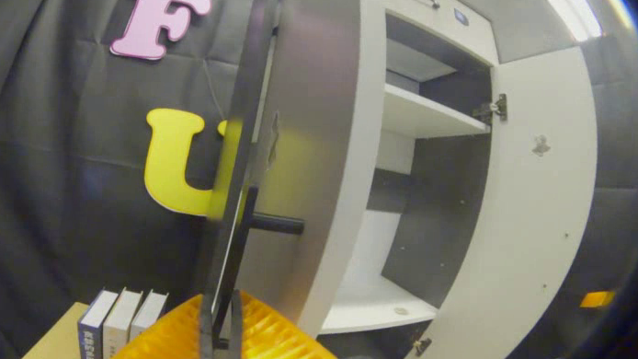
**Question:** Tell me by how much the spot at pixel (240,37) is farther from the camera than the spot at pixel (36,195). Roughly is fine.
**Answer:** 211mm farther.

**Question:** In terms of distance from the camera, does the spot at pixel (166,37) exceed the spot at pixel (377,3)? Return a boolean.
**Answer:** True

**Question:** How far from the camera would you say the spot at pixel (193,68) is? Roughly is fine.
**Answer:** Maybe 585mm.

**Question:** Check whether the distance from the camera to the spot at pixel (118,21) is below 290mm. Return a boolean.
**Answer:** False

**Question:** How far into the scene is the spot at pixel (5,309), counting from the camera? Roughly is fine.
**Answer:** It's 362mm away.

